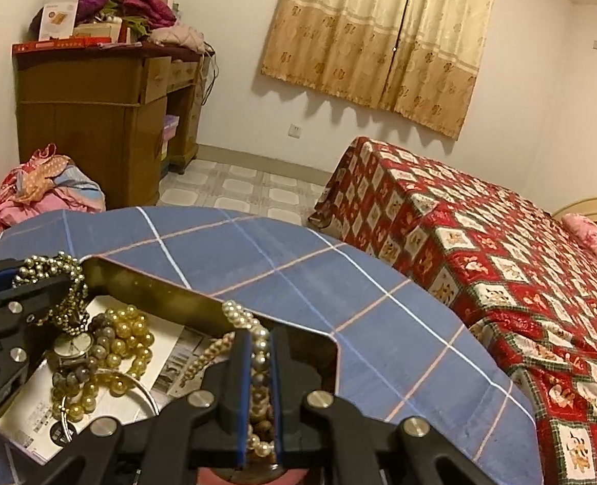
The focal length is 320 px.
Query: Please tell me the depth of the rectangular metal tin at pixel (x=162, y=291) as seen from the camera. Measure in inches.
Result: 8.3 in or so.
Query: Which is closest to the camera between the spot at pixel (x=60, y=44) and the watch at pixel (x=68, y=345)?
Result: Going with the watch at pixel (x=68, y=345).
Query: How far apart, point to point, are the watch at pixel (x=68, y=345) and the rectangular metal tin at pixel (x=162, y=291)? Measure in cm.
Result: Best guess: 8.0 cm.
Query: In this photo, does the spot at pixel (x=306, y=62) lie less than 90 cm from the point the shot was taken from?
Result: No
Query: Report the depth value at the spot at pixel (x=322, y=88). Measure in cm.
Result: I'd say 190.2 cm.
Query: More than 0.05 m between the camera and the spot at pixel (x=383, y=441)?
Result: Yes
